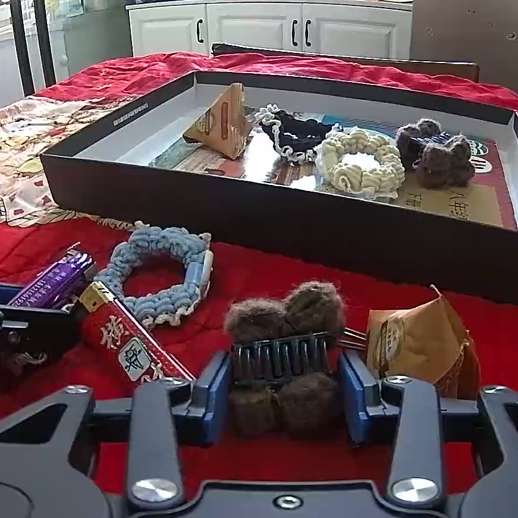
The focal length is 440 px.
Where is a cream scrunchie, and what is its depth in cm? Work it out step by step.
Pixel: (383, 181)
Edge pixels: (316, 151), (404, 174)
Size in pixels = sqrt((404 - 316)^2 + (174 - 151)^2) = 91 px
Actual size: about 6.0 cm
Depth = focal length * actual size / size in pixels = 440 * 6.0 / 91 = 29.0 cm
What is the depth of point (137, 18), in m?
1.847
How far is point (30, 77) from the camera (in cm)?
155.8
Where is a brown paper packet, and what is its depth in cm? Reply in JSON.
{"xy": [423, 342], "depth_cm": 13.8}
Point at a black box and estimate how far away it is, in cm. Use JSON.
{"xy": [396, 242], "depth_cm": 20.7}
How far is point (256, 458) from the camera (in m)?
0.138
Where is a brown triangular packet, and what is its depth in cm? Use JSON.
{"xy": [222, 127], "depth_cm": 32.0}
